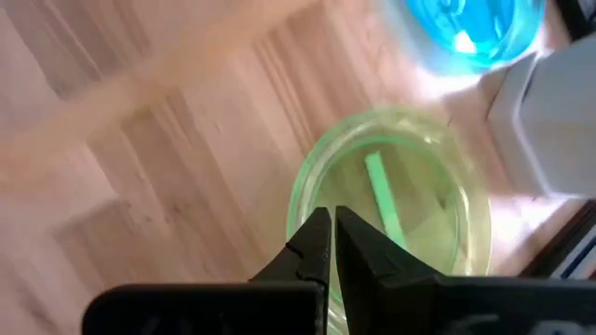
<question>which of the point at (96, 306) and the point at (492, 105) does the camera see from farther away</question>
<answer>The point at (492, 105).</answer>
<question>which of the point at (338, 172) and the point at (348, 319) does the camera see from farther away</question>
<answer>The point at (338, 172).</answer>
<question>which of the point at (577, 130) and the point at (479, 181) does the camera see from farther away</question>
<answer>The point at (479, 181).</answer>
